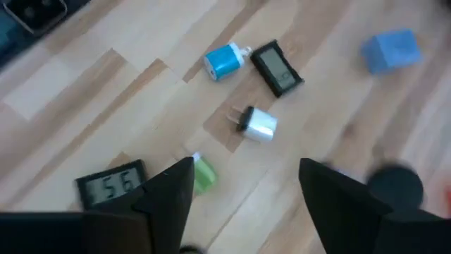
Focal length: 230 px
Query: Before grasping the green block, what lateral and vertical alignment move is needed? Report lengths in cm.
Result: 3.5 centimetres left, 7.2 centimetres down
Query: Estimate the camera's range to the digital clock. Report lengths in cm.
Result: 21.7 centimetres
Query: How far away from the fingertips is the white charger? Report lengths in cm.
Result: 12.6 centimetres
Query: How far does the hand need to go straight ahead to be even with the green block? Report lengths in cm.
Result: 10.8 centimetres
